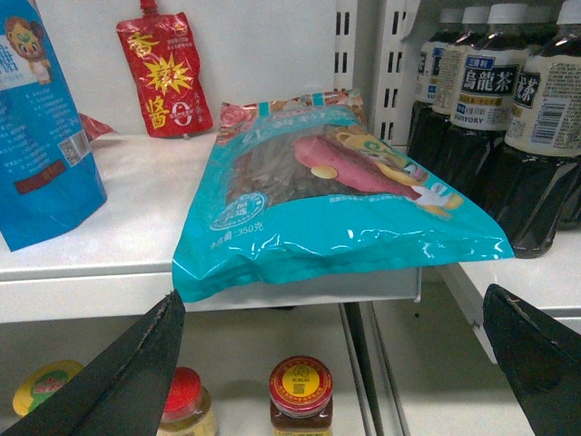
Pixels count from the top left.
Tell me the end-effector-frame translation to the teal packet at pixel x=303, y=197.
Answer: 4 mm to the left, 38 mm down, 150 mm forward
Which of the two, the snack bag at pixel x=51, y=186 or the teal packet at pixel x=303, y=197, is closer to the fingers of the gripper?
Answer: teal packet
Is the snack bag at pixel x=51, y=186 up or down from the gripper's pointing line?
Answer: down
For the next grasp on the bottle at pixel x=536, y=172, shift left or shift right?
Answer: right
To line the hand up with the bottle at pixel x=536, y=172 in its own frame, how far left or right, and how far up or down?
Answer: 189 mm to the right, 41 mm down
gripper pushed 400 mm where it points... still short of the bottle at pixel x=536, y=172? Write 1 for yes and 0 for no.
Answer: 0
